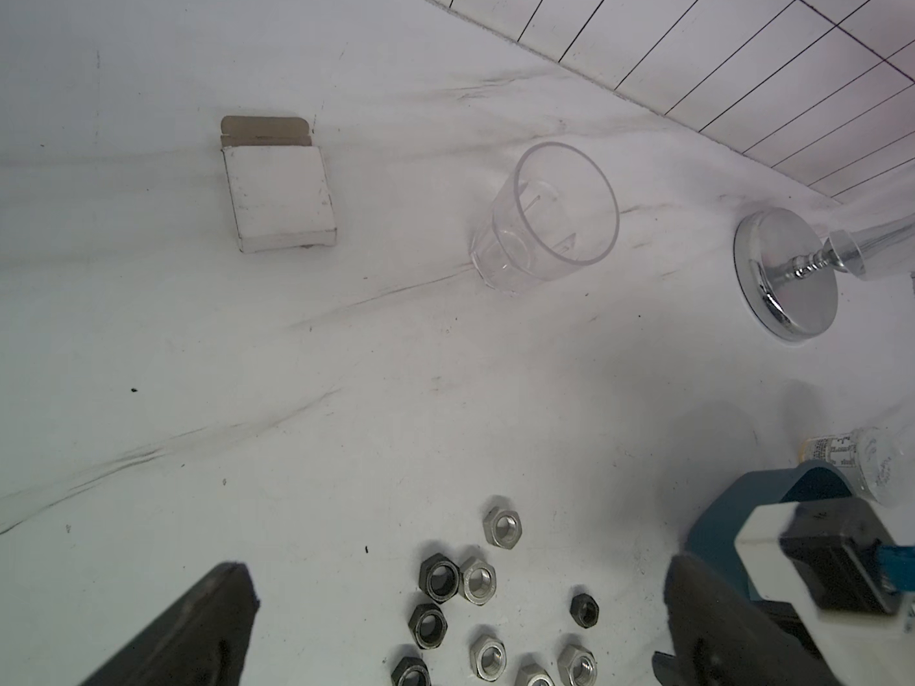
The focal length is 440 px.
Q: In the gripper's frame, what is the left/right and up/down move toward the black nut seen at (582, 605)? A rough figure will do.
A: right 4 inches and down 9 inches
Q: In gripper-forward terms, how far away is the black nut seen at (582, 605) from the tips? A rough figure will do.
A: ~5 inches
